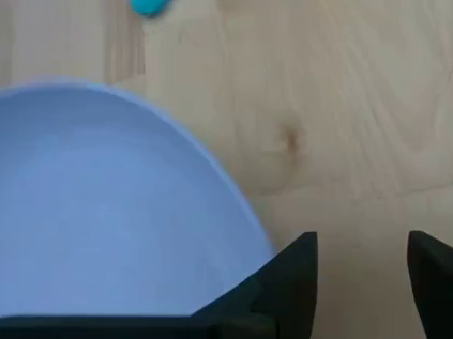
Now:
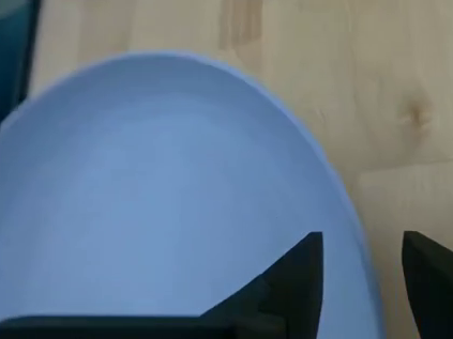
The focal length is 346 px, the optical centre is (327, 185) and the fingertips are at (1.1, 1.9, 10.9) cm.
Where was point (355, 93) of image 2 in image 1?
[235, 122]
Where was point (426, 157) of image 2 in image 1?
[303, 180]
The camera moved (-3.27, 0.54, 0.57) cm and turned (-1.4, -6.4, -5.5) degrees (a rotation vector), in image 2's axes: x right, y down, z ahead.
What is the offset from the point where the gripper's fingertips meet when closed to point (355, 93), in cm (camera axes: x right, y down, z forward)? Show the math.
Same point in image 1: (235, 122)
Lens distortion: small
Without the rotation = (235, 122) rotated by (1.4, 6.4, 5.5) degrees = (282, 108)
Disparity in x = 282 - 355 = -73 px
Pixels from centre = 282 - 327 = -45 px
Depth = (focal length · move right - pixels from centre · move ahead) / disparity = (346 · (-3.27) - (-45) · 0.57) / (-73) = (-1131.42 - (-25.65)) / (-73) = -1105.77 / (-73) = 15.1 cm
Right of the camera = (x - centre x) · depth / focal length = (355 - 327) · 15.1 / 346 = 1.2 cm
Down from the camera = (y - centre y) · depth / focal length = (93 - 185) · 15.1 / 346 = -4.0 cm
From the fingertips = (right, down, depth) - fingertips = (1.2, -4.0, 15.1) - (1.1, 1.9, 10.9) = (0.1, -5.9, 4.2) cm
Between the fingers? no
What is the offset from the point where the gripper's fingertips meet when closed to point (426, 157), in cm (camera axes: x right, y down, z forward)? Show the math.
Same point in image 1: (303, 180)
Lens distortion: small
Without the rotation = (303, 180) rotated by (1.4, 6.4, 5.5) degrees = (343, 171)
Disparity in x = 343 - 426 = -83 px
Pixels from centre = 343 - 327 = 16 px
Depth = (focal length · move right - pixels from centre · move ahead) / disparity = (346 · (-3.27) - 16 · 0.57) / (-83) = (-1131.42 - 9.12) / (-83) = -1140.54 / (-83) = 13.7 cm
Right of the camera = (x - centre x) · depth / focal length = (426 - 327) · 13.7 / 346 = 3.9 cm
Down from the camera = (y - centre y) · depth / focal length = (157 - 185) · 13.7 / 346 = -1.1 cm
From the fingertips = (right, down, depth) - fingertips = (3.9, -1.1, 13.7) - (1.1, 1.9, 10.9) = (2.8, -3.0, 2.8) cm
Between the fingers? no
